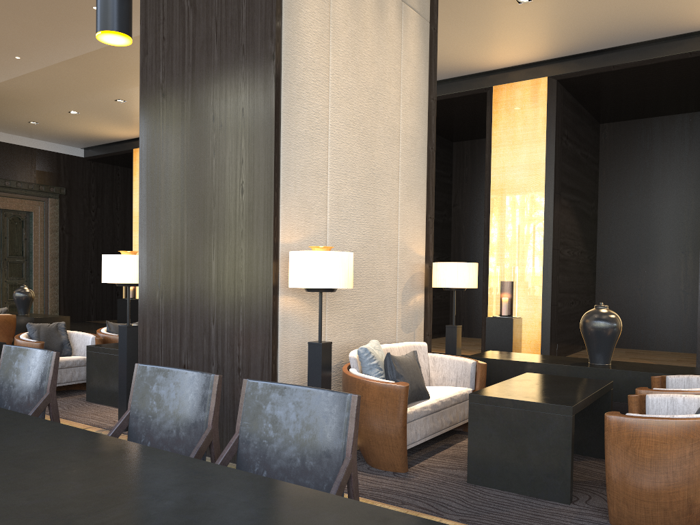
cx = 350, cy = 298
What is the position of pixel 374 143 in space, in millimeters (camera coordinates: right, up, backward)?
(186, 1154, -4523)

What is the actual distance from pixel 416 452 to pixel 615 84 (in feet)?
24.0

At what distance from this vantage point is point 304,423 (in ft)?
6.19

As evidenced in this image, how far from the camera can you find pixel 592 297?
36.3ft

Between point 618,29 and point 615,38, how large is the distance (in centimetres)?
31

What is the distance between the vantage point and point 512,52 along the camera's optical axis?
848cm

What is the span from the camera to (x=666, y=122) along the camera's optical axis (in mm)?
10575

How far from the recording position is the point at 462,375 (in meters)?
4.71

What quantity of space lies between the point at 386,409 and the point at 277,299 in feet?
3.05

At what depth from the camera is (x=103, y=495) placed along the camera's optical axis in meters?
1.26

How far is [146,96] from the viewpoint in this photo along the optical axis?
4214 mm

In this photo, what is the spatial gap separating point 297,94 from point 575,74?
6.32 meters

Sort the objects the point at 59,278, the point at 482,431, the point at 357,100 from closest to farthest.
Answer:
1. the point at 482,431
2. the point at 357,100
3. the point at 59,278

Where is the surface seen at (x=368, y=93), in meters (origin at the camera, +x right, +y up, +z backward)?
(0.13, 1.49, -4.42)

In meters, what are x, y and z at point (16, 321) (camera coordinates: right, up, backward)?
(-5.19, -0.36, -9.43)

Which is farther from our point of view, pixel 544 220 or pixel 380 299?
pixel 544 220

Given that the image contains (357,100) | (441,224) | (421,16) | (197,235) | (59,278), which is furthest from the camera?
(59,278)

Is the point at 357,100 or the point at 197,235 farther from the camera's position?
the point at 357,100

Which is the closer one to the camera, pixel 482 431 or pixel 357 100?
pixel 482 431

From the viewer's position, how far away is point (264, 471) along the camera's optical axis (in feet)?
6.31

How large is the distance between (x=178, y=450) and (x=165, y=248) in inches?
88.8

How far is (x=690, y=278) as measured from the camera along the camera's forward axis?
410 inches

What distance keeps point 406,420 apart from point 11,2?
21.4 ft
